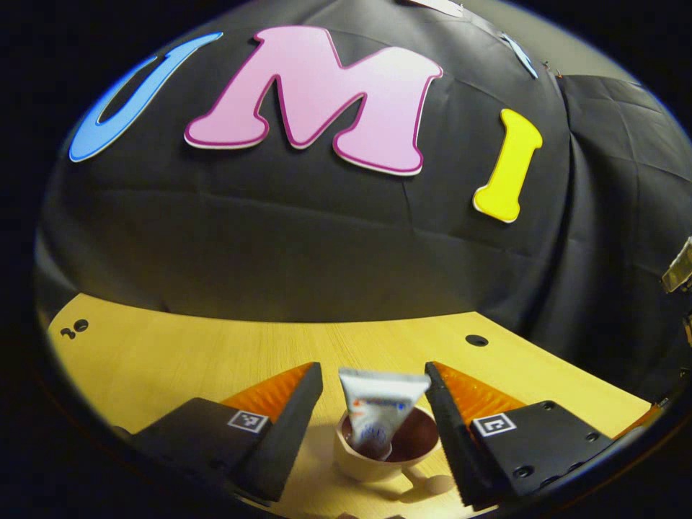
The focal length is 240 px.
### How far back from the lens is the spot at pixel (229, 392)? [centimeters]
21 centimeters

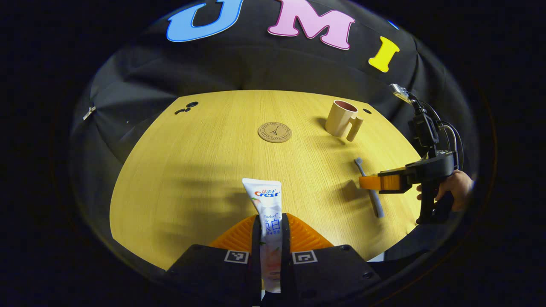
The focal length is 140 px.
### How far back from the lens is the round coaster at (274, 131)? [centimeters]
37 centimeters

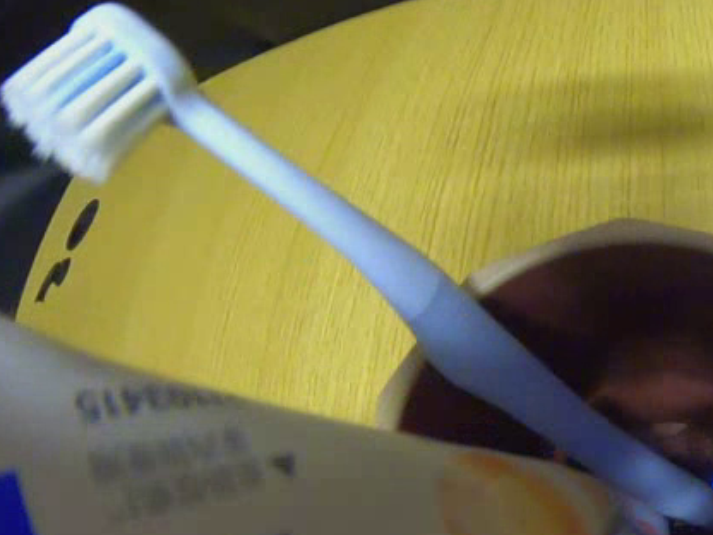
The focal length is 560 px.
### How far back from the lens is the spot at pixel (681, 120)? [centimeters]
19 centimeters

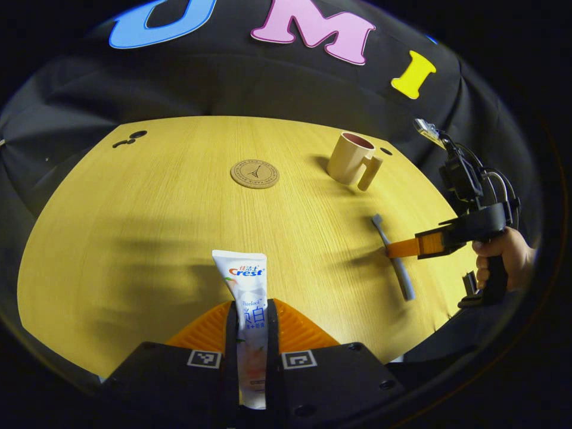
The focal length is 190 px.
### How far back from the lens is the spot at pixel (148, 313)? [centimeters]
14 centimeters

